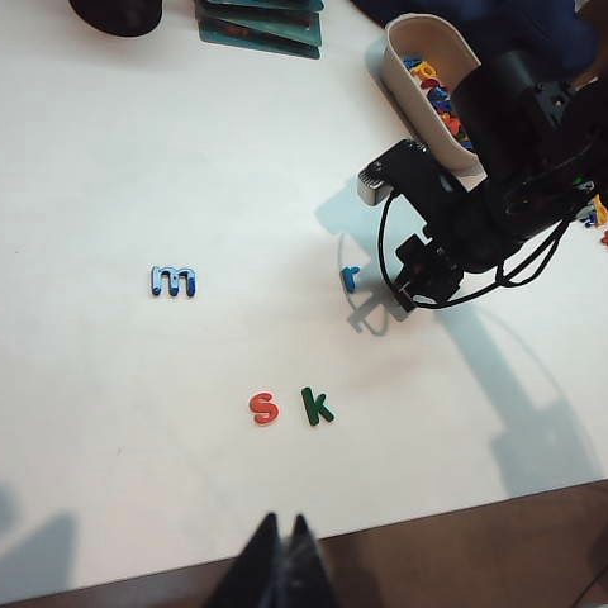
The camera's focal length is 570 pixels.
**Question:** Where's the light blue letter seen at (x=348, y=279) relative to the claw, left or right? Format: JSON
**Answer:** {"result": "right"}

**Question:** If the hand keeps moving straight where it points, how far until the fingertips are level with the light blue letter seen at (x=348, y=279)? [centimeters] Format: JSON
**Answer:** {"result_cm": 41.7}

